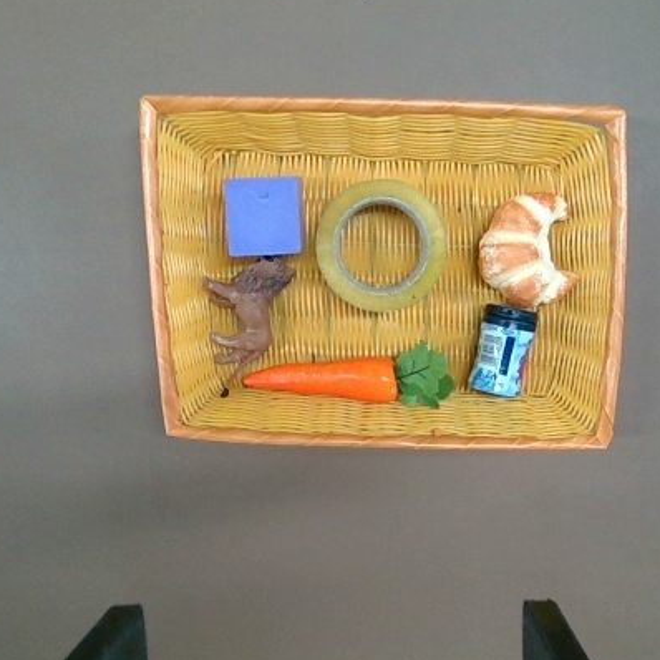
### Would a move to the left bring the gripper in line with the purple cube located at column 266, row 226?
Yes

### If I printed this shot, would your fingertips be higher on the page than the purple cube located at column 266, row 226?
No

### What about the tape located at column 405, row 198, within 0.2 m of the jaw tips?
No

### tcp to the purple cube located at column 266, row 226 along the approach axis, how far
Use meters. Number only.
0.378

